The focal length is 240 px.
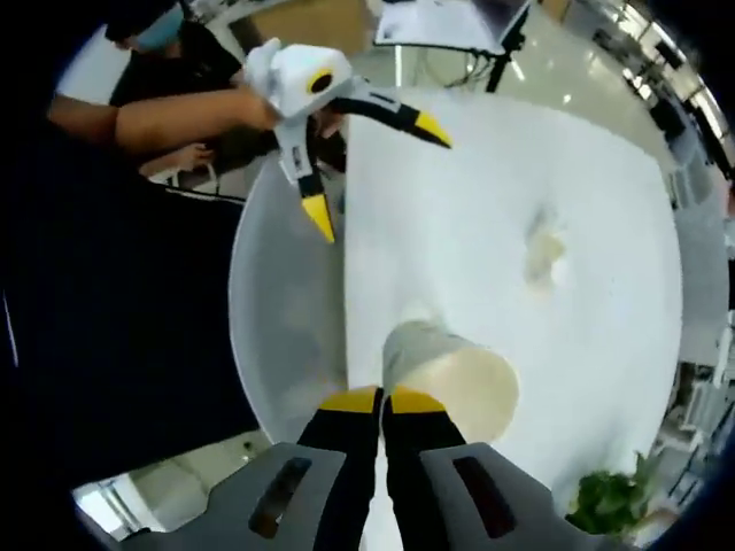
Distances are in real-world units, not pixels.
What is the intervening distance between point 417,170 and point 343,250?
20.6 centimetres

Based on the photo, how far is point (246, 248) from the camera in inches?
11.48

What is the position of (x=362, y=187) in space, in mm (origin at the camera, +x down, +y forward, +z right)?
(-168, 428, -32)

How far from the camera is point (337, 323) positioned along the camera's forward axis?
42.7cm

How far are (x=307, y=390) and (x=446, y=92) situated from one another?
0.698 m

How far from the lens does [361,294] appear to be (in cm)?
41.2

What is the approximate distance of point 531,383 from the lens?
1.239ft

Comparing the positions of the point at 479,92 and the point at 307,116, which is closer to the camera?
the point at 307,116

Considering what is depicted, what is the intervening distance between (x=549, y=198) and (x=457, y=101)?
30.1cm

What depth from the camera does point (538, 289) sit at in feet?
1.284

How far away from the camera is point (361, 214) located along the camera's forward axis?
424mm

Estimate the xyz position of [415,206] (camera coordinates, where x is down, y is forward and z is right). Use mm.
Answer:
(-130, 419, 63)

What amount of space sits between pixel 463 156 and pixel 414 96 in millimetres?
197

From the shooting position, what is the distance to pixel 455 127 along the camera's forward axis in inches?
16.85

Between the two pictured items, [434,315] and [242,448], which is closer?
[434,315]

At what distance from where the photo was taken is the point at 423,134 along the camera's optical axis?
0.220 m

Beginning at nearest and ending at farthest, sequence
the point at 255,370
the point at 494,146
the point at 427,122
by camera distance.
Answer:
the point at 427,122 → the point at 255,370 → the point at 494,146

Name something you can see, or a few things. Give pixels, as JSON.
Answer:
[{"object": "paper cup", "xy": [451, 377]}]
